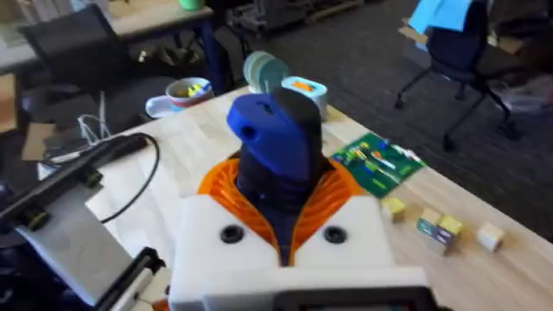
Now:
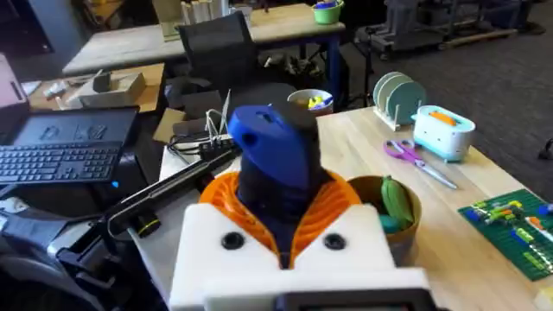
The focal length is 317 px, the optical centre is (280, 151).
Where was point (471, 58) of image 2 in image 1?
[333, 29]
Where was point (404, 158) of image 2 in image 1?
hidden
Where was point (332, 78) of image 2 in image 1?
[212, 63]
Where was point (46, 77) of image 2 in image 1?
out of view
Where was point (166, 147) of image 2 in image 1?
[40, 164]
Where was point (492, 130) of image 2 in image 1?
[358, 90]
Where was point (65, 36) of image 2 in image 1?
out of view
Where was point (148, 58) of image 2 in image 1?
out of view
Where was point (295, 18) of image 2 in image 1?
[160, 7]
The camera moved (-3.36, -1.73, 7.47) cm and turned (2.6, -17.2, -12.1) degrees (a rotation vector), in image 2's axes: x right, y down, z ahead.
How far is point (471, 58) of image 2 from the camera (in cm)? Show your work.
Same point in image 1: (333, 29)
Lens distortion: small
With the camera's turn undone = (333, 29) rotated by (-2.6, 17.2, 12.1) degrees = (464, 58)
Shift in x = 464 - 471 = -7 px, too small to triangulate
Depth by eye: about 306.7 cm
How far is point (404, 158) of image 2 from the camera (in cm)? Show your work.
Same point in image 1: hidden, so can't triangulate
Depth by eye: about 77.1 cm
